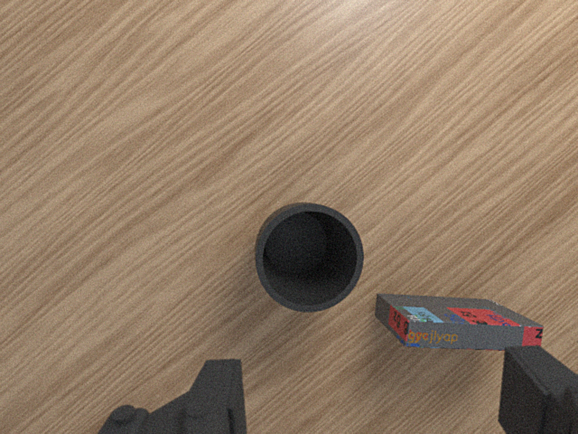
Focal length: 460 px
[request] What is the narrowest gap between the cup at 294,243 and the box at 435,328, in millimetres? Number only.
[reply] 44
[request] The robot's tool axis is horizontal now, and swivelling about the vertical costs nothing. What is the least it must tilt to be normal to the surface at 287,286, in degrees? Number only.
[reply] 5
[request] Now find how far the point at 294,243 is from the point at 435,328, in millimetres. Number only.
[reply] 120
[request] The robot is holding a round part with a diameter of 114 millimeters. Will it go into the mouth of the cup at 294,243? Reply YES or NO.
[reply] NO.
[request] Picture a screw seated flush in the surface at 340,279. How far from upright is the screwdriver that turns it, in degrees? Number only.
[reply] 88
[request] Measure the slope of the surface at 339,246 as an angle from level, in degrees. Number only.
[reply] 84
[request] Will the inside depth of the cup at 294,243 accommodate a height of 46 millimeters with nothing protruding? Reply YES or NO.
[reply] YES.
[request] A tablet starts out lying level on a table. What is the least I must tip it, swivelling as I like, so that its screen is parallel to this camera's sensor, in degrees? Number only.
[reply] 8
